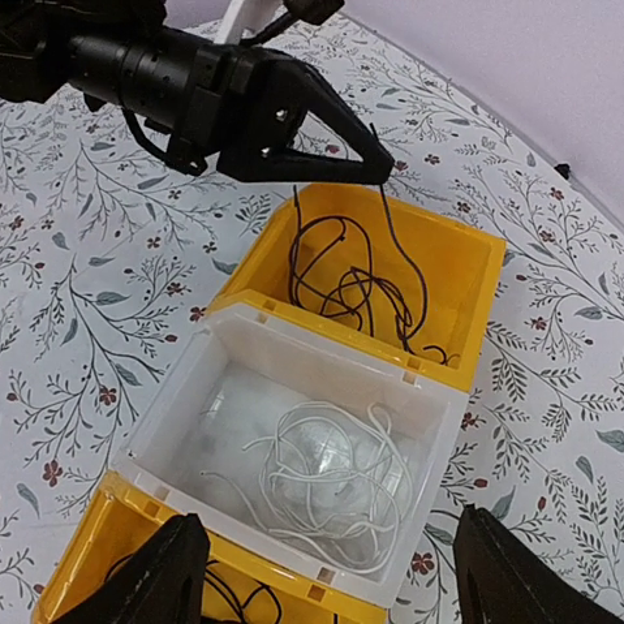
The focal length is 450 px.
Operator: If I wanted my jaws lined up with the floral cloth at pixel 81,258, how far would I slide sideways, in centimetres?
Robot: From here, 22 centimetres to the left.
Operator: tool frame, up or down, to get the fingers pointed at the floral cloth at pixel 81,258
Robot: Move down.
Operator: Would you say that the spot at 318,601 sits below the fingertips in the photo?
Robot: Yes.
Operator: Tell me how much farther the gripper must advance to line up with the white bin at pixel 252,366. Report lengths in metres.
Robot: 0.20 metres ahead.
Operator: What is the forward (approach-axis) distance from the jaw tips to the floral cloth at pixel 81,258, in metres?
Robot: Approx. 0.29 metres.
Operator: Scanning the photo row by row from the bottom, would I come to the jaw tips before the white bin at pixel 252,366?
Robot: Yes.
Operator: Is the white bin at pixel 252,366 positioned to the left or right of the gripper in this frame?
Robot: Left, as far as I can tell.
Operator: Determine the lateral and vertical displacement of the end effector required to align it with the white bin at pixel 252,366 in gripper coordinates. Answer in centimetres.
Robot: It's 5 centimetres to the left and 8 centimetres down.
